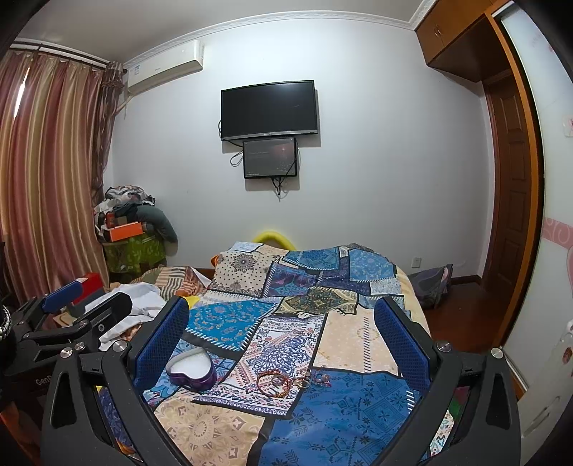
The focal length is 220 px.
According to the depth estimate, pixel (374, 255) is 0.9m from the camera.
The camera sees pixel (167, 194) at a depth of 1.8m.
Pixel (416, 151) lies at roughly 1.4m from the camera.
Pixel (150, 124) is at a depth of 1.6m.
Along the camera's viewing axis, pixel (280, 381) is 0.3m out.
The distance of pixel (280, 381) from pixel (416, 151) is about 1.8m.
